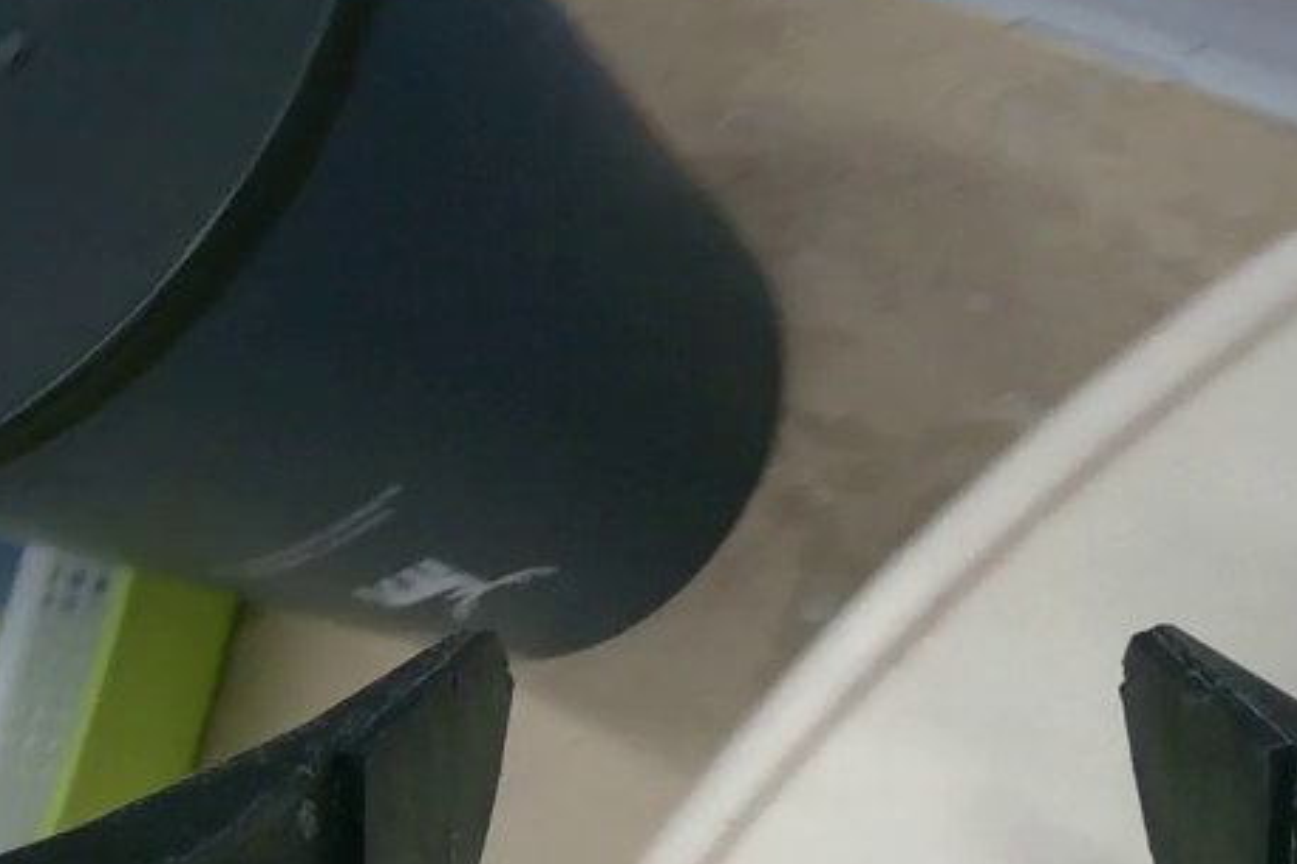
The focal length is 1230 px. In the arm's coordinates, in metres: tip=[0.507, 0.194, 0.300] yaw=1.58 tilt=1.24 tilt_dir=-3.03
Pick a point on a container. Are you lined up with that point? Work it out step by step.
Container: at (174, 247)
Going straight down, the gripper lands at: (966, 748)
Gap right in the picture ≈ -0.141 m
Gap up in the picture ≈ 0.097 m
Picture right, in the arm's axes = (cos(yaw), sin(yaw)) = (cos(1.58), sin(1.58)) = (-0.009, 1.000)
Picture up, in the arm's axes = (-sin(yaw), cos(yaw)) = (-1.000, -0.009)
Move = gap right · picture right + gap up · picture up = -0.141 · (-0.009, 1.000) + 0.097 · (-1.000, -0.009) = (-0.096, -0.142) m
New position = tip + move = (0.507, 0.194) + (-0.096, -0.142) = (0.411, 0.052) m
Distance to move = √((-0.096)² + (-0.142)²) = 0.171 m
Lined up (within 0.02 m)? 0.171 ≥ 0.02, so no
